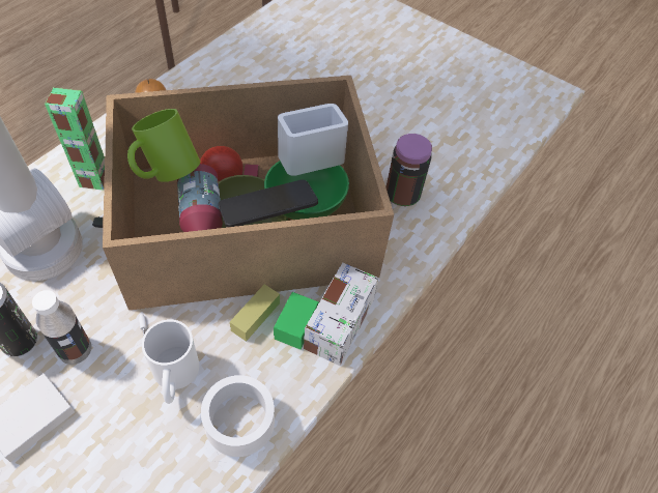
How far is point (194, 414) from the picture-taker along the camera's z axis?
2.871ft

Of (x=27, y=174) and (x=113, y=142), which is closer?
(x=27, y=174)

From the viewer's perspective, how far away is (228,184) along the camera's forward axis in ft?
3.440

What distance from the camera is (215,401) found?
85.8 centimetres

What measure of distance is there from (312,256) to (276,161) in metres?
0.290

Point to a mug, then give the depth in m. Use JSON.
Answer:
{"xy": [168, 349], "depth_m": 0.925}

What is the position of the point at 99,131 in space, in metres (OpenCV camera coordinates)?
(-0.435, -0.219, 1.177)

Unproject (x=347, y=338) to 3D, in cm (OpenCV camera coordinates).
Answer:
(2.6, 12.9, 88.2)

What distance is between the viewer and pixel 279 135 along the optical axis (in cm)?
99.9

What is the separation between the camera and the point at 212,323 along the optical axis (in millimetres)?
958

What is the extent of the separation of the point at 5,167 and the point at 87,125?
0.187m

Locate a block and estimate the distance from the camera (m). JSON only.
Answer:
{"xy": [294, 320], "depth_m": 0.925}

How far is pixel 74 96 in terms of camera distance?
0.948 m

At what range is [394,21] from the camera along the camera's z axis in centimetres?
142.3

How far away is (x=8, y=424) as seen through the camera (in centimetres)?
82.9

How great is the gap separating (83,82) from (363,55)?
4.750 ft

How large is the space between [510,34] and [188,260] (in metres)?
2.236
